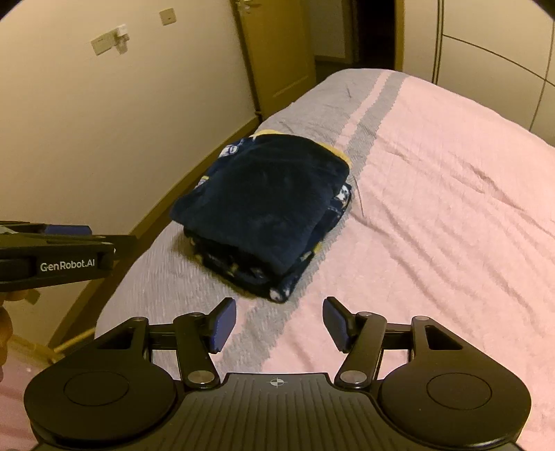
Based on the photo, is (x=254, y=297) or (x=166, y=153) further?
(x=166, y=153)

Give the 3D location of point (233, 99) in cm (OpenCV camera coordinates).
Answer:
(-28.8, -95.1, 152.9)

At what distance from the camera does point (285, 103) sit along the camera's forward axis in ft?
6.251

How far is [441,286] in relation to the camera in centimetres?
42.1

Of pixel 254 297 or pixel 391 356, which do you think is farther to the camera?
pixel 254 297

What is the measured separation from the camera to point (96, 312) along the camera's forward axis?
114.6 centimetres

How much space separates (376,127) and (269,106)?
1303mm

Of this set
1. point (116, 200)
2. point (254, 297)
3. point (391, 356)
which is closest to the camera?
point (391, 356)

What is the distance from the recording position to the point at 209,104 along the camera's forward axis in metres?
1.403

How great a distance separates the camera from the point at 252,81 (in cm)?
157.0

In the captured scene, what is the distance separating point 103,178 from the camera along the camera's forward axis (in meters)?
1.045

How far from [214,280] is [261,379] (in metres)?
0.434

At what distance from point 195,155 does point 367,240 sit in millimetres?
1335

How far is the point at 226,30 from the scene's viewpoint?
46.02 inches

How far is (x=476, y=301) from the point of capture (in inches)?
15.27

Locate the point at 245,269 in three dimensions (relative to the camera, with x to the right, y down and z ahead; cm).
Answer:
(-5.1, 4.3, 42.1)

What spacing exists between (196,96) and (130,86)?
1.446 ft

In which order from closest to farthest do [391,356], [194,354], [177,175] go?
[194,354] < [391,356] < [177,175]

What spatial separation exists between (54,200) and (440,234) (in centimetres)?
140.5

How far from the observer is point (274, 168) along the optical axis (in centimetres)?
45.6

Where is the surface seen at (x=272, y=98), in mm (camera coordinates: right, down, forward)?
(-35, -1075, 1738)

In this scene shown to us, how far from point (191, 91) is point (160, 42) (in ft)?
1.211
